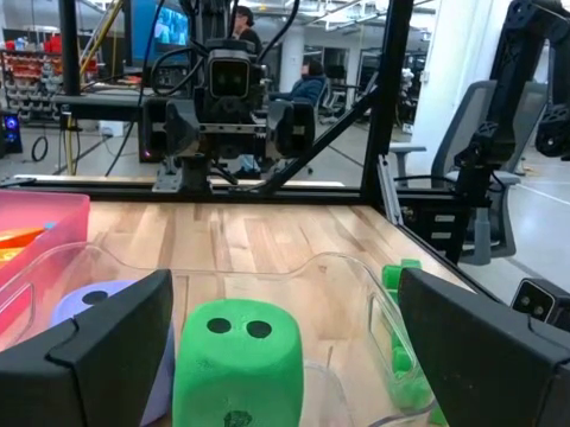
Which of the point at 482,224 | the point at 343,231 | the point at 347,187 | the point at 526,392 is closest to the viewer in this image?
the point at 526,392

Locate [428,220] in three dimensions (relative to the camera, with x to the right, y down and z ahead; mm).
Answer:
(313, 15, 874)

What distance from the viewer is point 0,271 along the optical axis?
1.076ft

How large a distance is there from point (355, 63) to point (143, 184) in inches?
164.88

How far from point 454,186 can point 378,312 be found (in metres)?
0.60

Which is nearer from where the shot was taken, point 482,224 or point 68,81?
point 68,81

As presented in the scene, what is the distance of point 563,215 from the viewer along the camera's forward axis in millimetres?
3728

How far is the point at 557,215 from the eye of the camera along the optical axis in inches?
146.29

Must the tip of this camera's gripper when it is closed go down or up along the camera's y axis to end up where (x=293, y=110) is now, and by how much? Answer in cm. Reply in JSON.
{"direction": "up", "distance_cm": 13.3}

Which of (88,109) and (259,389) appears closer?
(259,389)

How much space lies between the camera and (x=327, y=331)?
405mm

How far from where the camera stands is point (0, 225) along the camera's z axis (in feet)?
1.77

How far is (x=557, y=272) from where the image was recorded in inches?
104.41

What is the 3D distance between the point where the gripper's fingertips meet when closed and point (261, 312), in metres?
0.17

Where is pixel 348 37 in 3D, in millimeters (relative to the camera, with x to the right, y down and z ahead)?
(704, -1980, 4395)

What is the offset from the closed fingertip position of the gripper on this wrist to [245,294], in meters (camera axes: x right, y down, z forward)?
(-0.050, 0.078, 0.352)

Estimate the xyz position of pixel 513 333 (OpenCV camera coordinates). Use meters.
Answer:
(0.040, 0.021, 0.071)

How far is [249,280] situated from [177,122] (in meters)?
0.22

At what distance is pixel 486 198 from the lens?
0.90m

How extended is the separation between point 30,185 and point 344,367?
710mm

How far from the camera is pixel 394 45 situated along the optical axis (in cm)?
74.3

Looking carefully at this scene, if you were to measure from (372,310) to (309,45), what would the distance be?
4443 millimetres

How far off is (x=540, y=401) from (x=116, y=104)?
4.250 ft

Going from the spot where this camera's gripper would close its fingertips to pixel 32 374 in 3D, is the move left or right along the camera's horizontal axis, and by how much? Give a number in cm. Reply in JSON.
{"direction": "left", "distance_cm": 3.5}

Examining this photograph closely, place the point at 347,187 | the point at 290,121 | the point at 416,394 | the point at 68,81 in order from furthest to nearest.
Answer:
the point at 68,81 → the point at 347,187 → the point at 290,121 → the point at 416,394

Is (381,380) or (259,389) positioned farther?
(381,380)

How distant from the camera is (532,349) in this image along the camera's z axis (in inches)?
2.57
